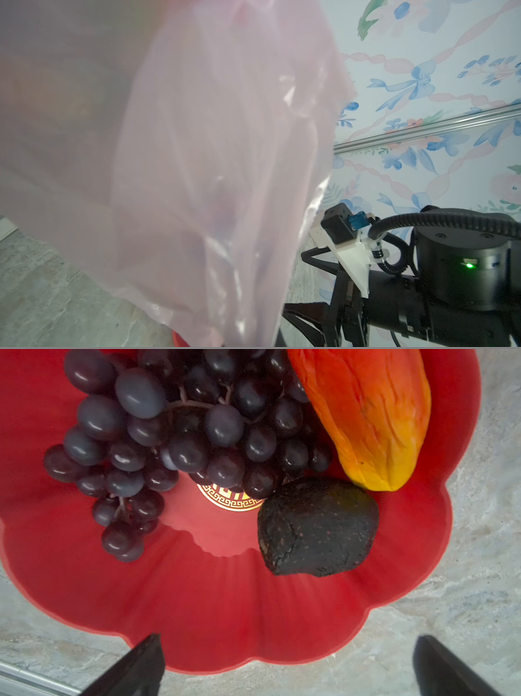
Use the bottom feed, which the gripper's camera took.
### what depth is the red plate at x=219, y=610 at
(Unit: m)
0.194 metres

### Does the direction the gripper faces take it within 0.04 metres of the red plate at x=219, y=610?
no

